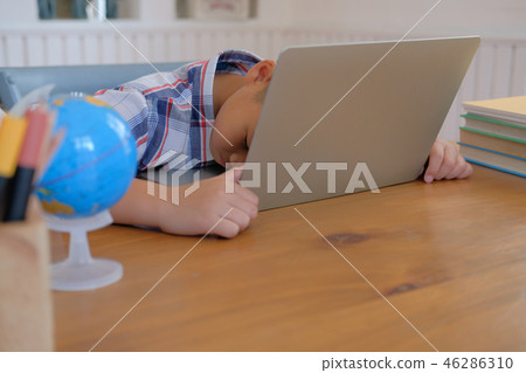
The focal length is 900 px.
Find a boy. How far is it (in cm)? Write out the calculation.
Pixel: (205, 138)
Edge pixels: (135, 135), (461, 156)
Size in the image = √((461 − 135)² + (156 − 135)²) = 327 px
Real size ≈ 51.1 cm
Distance from the camera = focal length × real size ÷ size in the image = 900 × 51.1 ÷ 327 = 140.6 cm
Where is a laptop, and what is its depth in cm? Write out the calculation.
Pixel: (353, 116)
Edge pixels: (241, 179), (479, 39)
Size in the image = √((479 − 241)² + (179 − 39)²) = 276 px
Real size ≈ 33.9 cm
Distance from the camera = focal length × real size ÷ size in the image = 900 × 33.9 ÷ 276 = 110.5 cm
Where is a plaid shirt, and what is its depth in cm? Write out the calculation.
Pixel: (175, 110)
Edge pixels: (136, 143), (247, 52)
Size in the image = √((247 − 136)² + (143 − 52)²) = 144 px
Real size ≈ 23.1 cm
Distance from the camera = focal length × real size ÷ size in the image = 900 × 23.1 ÷ 144 = 144.4 cm
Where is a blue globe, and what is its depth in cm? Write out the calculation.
Pixel: (88, 159)
Edge pixels: (75, 218), (101, 101)
Size in the image = √((101 − 75)² + (218 − 101)²) = 120 px
Real size ≈ 11.5 cm
Distance from the camera = focal length × real size ÷ size in the image = 900 × 11.5 ÷ 120 = 86.2 cm
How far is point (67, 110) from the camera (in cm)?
86.2
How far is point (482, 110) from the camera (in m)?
1.350
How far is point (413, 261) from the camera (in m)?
0.959
